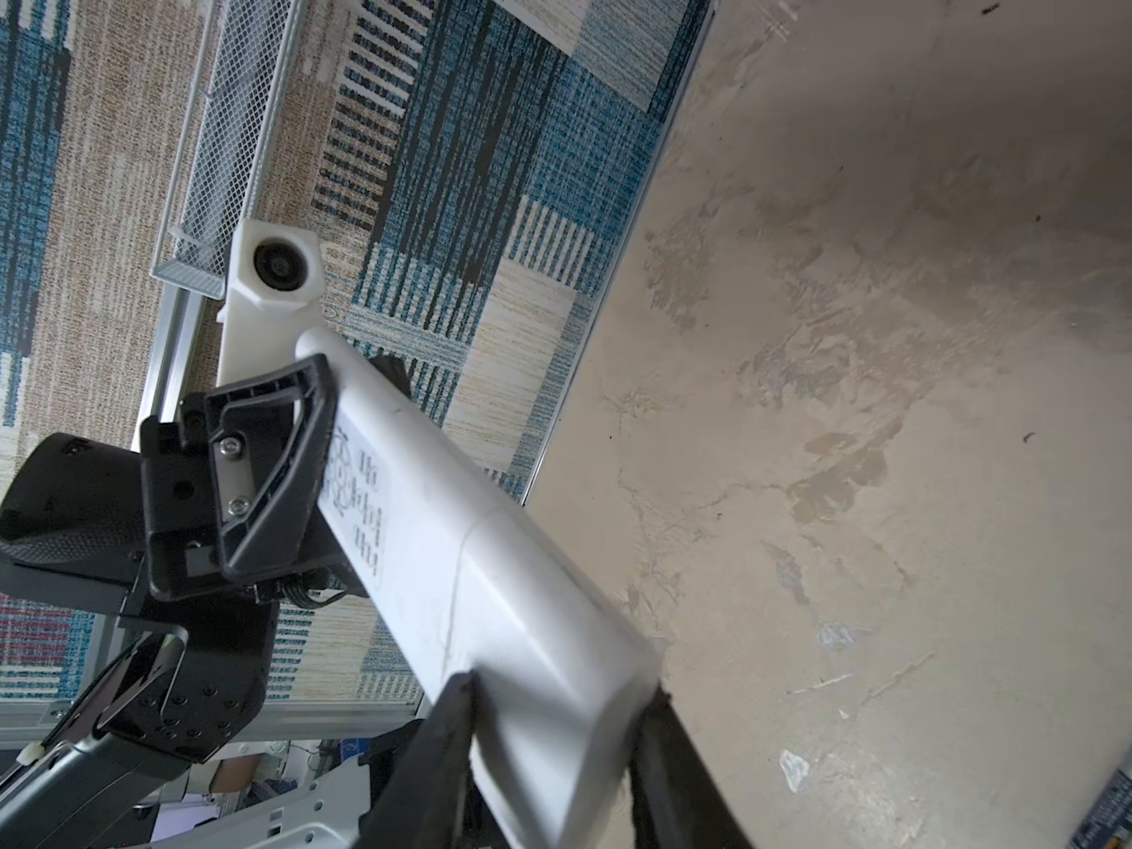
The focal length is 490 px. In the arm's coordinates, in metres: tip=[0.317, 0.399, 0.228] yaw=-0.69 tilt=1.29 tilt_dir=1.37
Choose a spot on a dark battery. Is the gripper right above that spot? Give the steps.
Dark battery: pixel (1126, 801)
Going straight down, the gripper lands at: (545, 702)
Gap right in the picture ≈ 0.026 m
Gap up in the picture ≈ -0.022 m
Picture right, in the arm's axes = (cos(yaw), sin(yaw)) = (cos(-0.69), sin(-0.69)) = (0.771, -0.637)
Picture up, in the arm's axes = (-sin(yaw), cos(yaw)) = (0.637, 0.771)
Move = gap right · picture right + gap up · picture up = 0.026 · (0.771, -0.637) + (-0.022) · (0.637, 0.771) = (0.006, -0.034) m
Goal = tip + move = (0.317, 0.399) + (0.006, -0.034) = (0.323, 0.365) m
Distance to move = √(0.006² + (-0.034)²) = 0.035 m
Lined up (within 0.02 m)? 0.035 ≥ 0.02, so no
